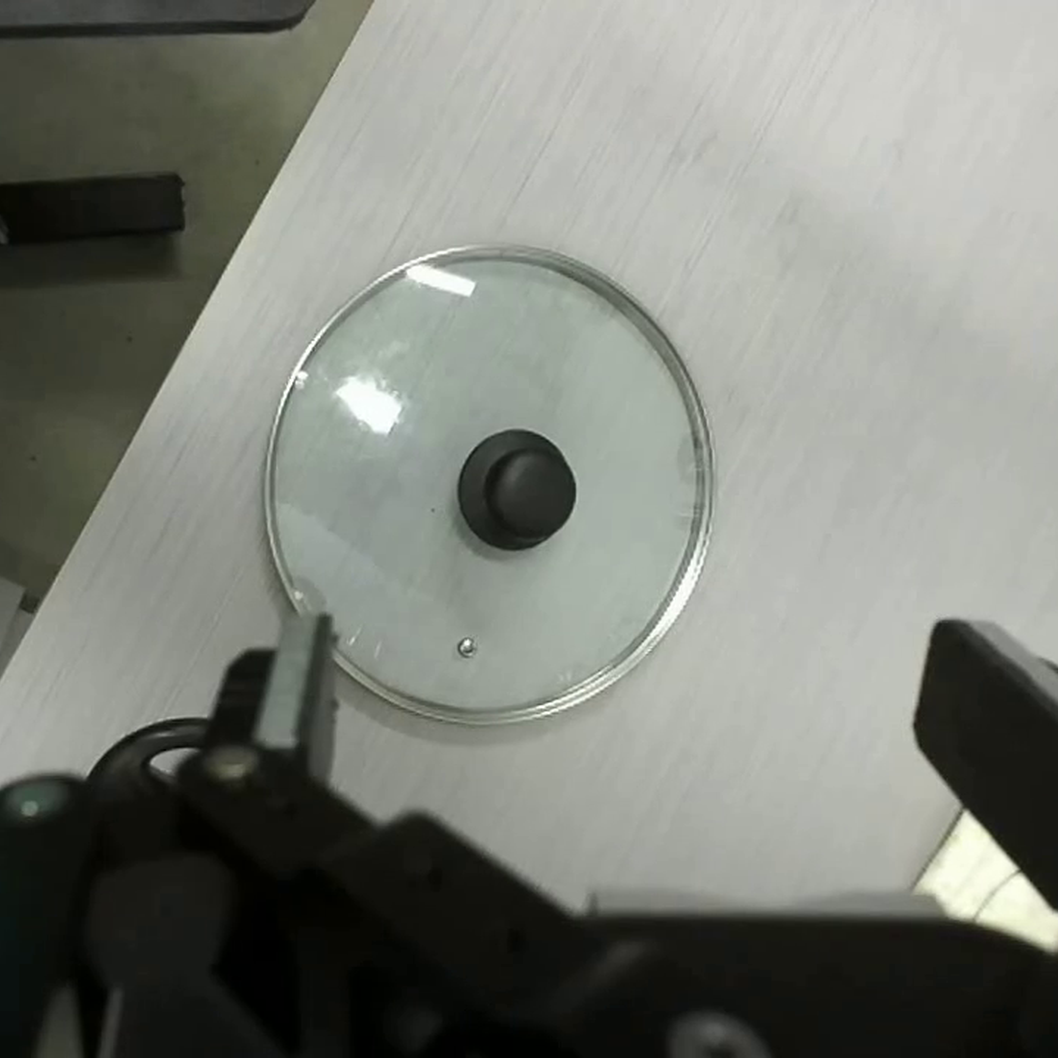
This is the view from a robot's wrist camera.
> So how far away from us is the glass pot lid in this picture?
21.3 inches.
